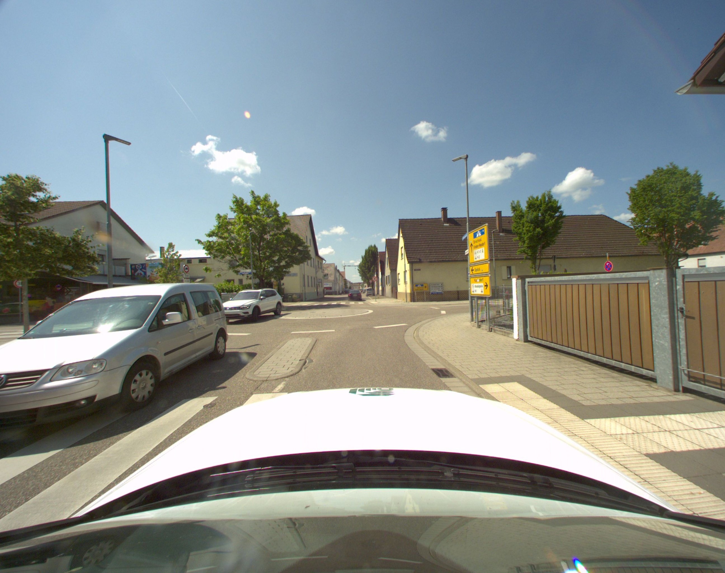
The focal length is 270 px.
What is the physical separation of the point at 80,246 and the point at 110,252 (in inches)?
55.2

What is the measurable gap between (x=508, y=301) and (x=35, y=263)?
1351 cm

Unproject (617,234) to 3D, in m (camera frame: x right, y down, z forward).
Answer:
(26.84, -5.35, 29.12)

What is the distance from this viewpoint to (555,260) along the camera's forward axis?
79.2 feet

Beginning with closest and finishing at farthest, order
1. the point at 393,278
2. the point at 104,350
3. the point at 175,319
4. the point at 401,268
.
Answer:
1. the point at 104,350
2. the point at 175,319
3. the point at 401,268
4. the point at 393,278

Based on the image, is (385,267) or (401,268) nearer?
(401,268)

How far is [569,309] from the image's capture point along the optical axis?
5.41m

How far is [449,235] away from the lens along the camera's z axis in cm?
2855

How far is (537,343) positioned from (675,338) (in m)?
3.14

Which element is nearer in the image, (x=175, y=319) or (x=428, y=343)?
(x=175, y=319)

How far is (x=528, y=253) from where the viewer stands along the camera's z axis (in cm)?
2450

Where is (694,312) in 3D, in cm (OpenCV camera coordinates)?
(410, 34, 341)

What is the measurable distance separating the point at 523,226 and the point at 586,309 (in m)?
22.8

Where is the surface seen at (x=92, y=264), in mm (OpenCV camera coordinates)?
(-9071, -663, 8953)

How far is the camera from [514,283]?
7.16m

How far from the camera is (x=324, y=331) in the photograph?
31.8 ft

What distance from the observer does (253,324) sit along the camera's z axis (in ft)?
42.3

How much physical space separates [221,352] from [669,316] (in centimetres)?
810

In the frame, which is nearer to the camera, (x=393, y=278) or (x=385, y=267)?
(x=393, y=278)

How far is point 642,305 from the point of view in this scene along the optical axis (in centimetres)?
402

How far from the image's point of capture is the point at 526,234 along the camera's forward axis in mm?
22934

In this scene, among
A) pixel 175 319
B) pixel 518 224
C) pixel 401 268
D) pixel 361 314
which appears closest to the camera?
pixel 175 319

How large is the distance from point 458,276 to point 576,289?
21.8m
